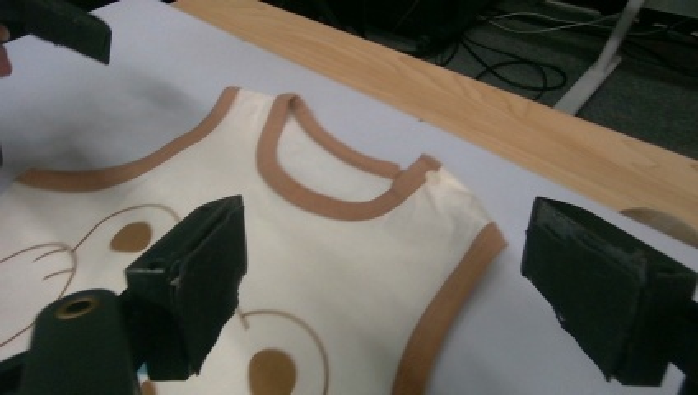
Give me the range from the camera to the point at [623, 252]. (in millimetres) Return JSON.
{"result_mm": 65}
Find the real distance, not the image one, between the point at [99, 81] and the point at [313, 265]. (in millimetres) Return JSON.
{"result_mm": 268}
Can you see whether the point at [343, 66] or the point at [680, 306] is farther from the camera? Return JSON.
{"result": "point at [343, 66]"}
what depth is the point at [313, 265] at
(in millimetres) Return JSON.
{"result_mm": 177}
